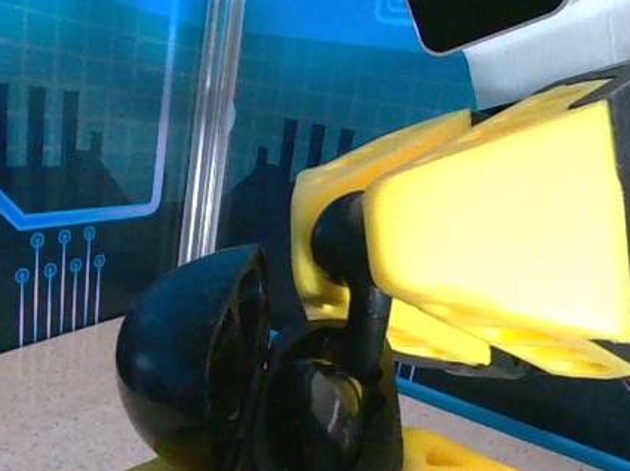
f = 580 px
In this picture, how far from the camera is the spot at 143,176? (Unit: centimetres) 78.1 centimeters.
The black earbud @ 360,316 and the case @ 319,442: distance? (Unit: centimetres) 2.1 centimeters.
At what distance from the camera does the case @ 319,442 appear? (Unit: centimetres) 6.4 centimeters.
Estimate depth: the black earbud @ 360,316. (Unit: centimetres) 8.1 centimeters.
